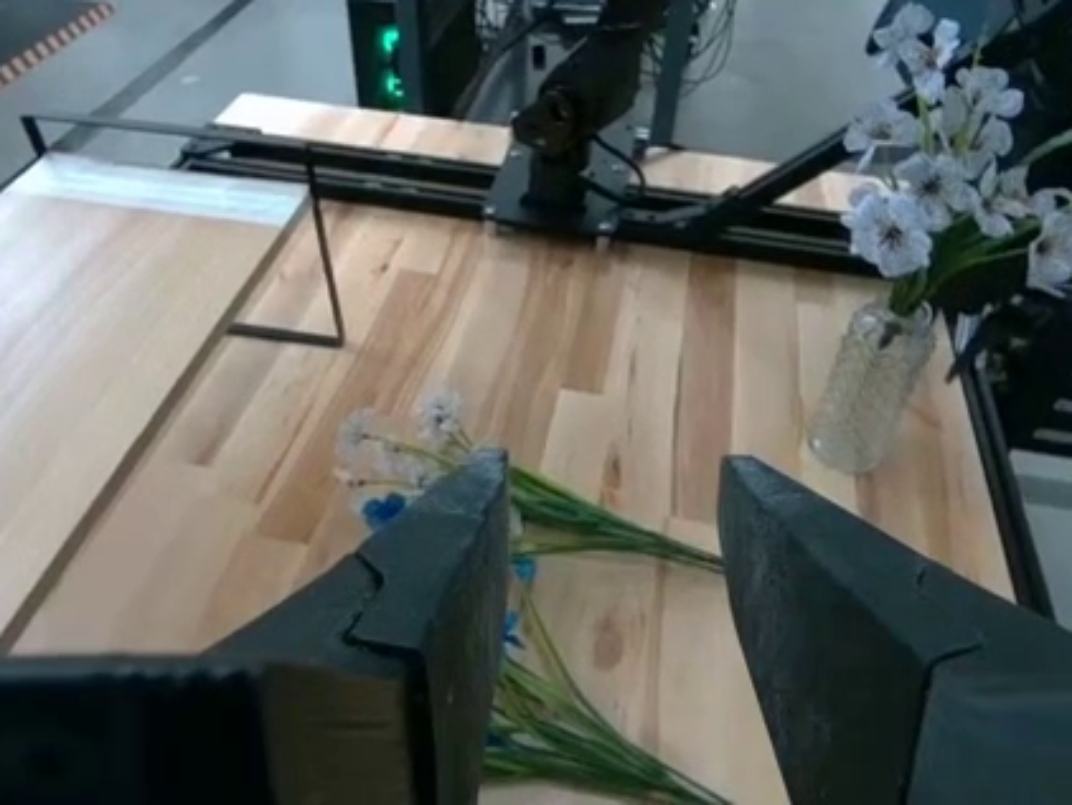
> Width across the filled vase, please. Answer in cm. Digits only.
5.7
